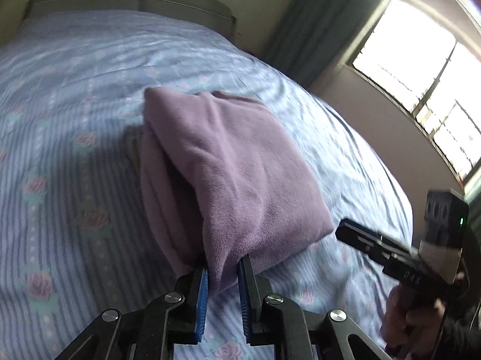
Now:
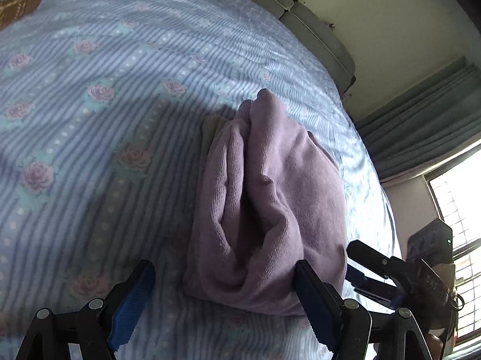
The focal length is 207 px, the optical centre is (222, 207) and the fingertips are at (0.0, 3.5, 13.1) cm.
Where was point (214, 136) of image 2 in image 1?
[139, 156]
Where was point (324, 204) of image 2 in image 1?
[261, 148]
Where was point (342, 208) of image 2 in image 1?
[282, 139]
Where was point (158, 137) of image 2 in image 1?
[100, 188]
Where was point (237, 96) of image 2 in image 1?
[139, 107]
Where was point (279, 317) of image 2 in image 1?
[287, 258]
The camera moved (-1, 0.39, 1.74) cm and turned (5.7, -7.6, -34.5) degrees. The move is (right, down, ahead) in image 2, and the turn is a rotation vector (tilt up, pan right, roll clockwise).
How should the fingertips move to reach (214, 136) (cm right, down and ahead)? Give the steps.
In image 1: (139, 156)
Lens distortion: too large to triangulate
Estimated depth: about 16.5 cm
Right of the camera: about -0.7 cm
Down from the camera: about -5.9 cm
From the fingertips = (right, down, depth) - fingertips = (-0.7, -5.9, 16.5) - (0.0, 3.5, 13.1) = (-0.7, -9.4, 3.4) cm
Between the fingers? no
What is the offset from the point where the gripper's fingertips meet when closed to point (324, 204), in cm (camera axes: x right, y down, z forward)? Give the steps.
In image 1: (261, 148)
Lens distortion: too large to triangulate
Estimated depth: about 15.6 cm
Right of the camera: about 8.4 cm
Down from the camera: about -0.3 cm
From the fingertips = (right, down, depth) - fingertips = (8.4, -0.3, 15.6) - (0.0, 3.5, 13.1) = (8.4, -3.8, 2.5) cm
Between the fingers? no
